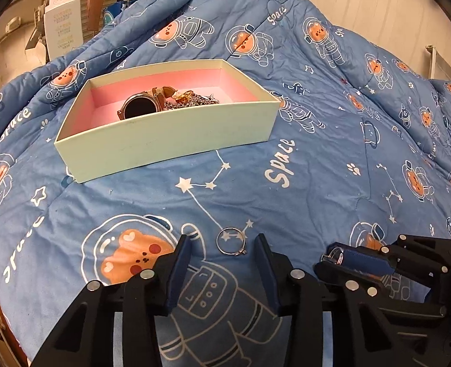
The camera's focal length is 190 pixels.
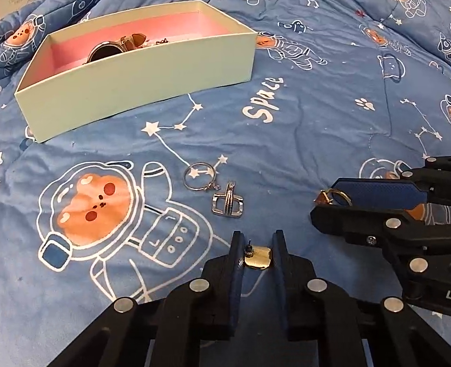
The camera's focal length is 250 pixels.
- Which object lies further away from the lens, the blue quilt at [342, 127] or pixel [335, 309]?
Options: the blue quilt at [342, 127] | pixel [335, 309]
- the blue quilt at [342, 127]
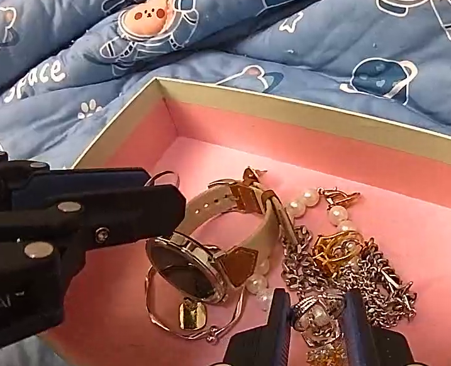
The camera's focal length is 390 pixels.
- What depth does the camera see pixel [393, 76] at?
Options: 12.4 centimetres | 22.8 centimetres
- 22.8 centimetres
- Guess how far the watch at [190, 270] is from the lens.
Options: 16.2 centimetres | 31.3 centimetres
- 16.2 centimetres
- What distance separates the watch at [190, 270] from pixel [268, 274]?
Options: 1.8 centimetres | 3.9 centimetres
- 3.9 centimetres
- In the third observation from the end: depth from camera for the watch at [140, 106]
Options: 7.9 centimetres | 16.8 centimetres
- 16.8 centimetres
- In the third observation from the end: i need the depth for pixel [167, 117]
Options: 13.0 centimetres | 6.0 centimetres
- 13.0 centimetres
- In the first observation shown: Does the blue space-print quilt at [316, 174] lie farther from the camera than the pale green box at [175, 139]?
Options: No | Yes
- Yes
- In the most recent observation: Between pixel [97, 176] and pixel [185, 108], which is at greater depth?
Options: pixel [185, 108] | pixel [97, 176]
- pixel [185, 108]
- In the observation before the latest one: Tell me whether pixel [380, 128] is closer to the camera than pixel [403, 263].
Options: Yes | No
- No
